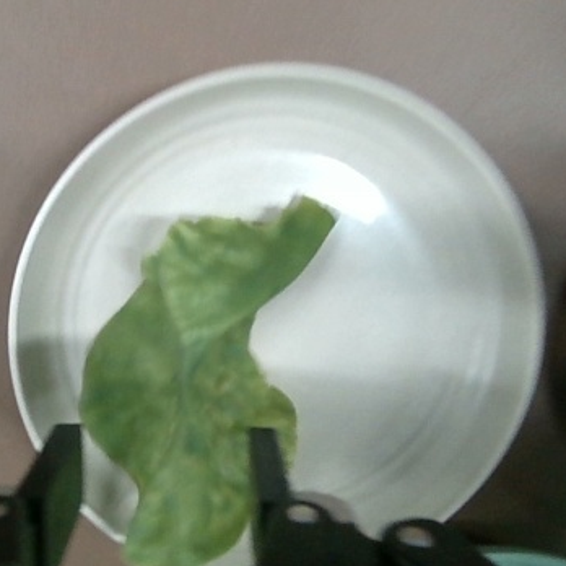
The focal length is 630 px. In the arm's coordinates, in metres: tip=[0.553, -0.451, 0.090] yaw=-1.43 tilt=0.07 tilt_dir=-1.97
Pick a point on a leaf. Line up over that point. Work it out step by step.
Leaf: pixel (191, 389)
Going straight down, the gripper lands at: (164, 440)
Error right in the picture: about 0.009 m
Error up in the picture: about 0.013 m
Picture right, in the arm's axes = (cos(yaw), sin(yaw)) = (cos(-1.43), sin(-1.43)) = (0.140, -0.990)
Picture up, in the arm's axes = (-sin(yaw), cos(yaw)) = (0.990, 0.140)
Move = error right * picture right + error up * picture up = 0.009 * (0.140, -0.990) + 0.013 * (0.990, 0.140) = (0.014, -0.007) m
Target = tip + move = (0.553, -0.451) + (0.014, -0.007) = (0.567, -0.458) m
Length of the move = sqrt(0.014^2 + (-0.007)^2) = 0.016 m
Lined up to begin with (within 0.02 m)? 0.016 < 0.02, so yes
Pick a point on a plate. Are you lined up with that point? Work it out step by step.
Plate: pixel (409, 334)
Going straight down, the gripper lands at: (164, 440)
Error right in the picture: about 0.098 m
Error up in the picture: about 0.012 m
Picture right, in the arm's axes = (cos(yaw), sin(yaw)) = (cos(-1.43), sin(-1.43)) = (0.140, -0.990)
Picture up, in the arm's axes = (-sin(yaw), cos(yaw)) = (0.990, 0.140)
Move = error right * picture right + error up * picture up = 0.098 * (0.140, -0.990) + 0.012 * (0.990, 0.140) = (0.026, -0.095) m
Target = tip + move = (0.553, -0.451) + (0.026, -0.095) = (0.579, -0.546) m
Length of the move = sqrt(0.026^2 + (-0.095)^2) = 0.098 m
Lined up (within 0.02 m)? 0.098 >= 0.02, so no
